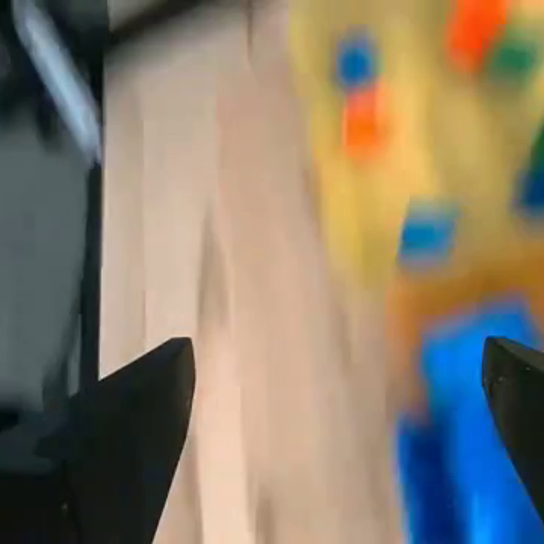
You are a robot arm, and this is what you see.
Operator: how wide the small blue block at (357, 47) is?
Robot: 34 millimeters or so.
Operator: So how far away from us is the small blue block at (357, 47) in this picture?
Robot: The small blue block at (357, 47) sits about 438 millimeters away.
